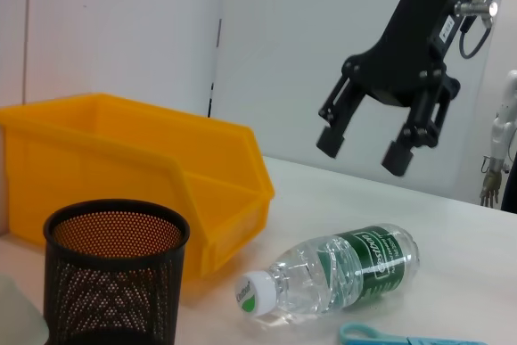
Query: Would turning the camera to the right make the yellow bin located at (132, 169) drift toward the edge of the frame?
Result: yes
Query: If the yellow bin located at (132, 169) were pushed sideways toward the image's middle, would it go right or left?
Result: right
